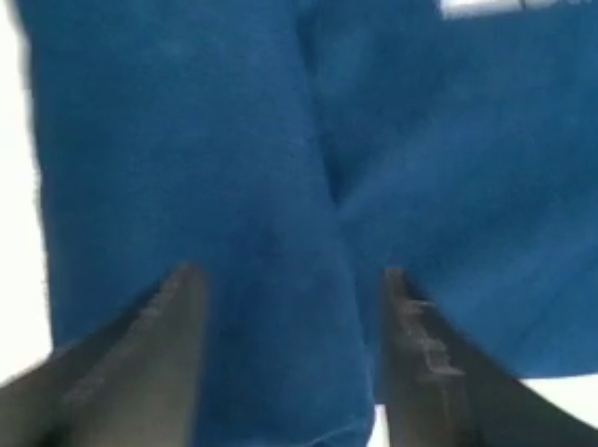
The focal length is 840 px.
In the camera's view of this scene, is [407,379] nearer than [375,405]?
Yes

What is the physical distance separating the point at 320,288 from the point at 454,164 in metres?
0.050

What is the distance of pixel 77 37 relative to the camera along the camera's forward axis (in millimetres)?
190

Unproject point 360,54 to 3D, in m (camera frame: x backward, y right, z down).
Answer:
(-0.214, 0.016, -0.044)

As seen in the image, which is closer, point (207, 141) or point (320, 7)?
point (207, 141)

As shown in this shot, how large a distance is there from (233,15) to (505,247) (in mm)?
90

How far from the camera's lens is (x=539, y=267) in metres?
0.214

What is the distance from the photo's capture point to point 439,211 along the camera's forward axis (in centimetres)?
21.4

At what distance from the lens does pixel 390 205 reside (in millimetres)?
215

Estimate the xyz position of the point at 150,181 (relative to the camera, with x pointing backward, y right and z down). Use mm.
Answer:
(-188, -33, -9)

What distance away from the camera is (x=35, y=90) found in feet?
0.637

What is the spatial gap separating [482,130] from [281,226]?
0.060 meters

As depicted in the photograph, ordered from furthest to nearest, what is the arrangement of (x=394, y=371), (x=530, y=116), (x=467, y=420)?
(x=530, y=116)
(x=394, y=371)
(x=467, y=420)

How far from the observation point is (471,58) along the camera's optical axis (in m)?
0.214

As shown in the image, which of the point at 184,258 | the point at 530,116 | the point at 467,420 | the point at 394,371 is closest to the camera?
the point at 467,420

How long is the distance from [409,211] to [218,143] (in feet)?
0.182

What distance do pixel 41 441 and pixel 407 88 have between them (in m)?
0.157

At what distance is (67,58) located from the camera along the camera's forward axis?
191 millimetres

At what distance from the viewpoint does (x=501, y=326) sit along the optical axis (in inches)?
8.50

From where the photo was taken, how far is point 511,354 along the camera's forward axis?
0.713 ft

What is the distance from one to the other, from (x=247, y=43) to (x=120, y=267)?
0.058 metres

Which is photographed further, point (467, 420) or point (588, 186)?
point (588, 186)

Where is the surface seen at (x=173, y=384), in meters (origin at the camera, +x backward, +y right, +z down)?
(-0.124, -0.018, 0.024)
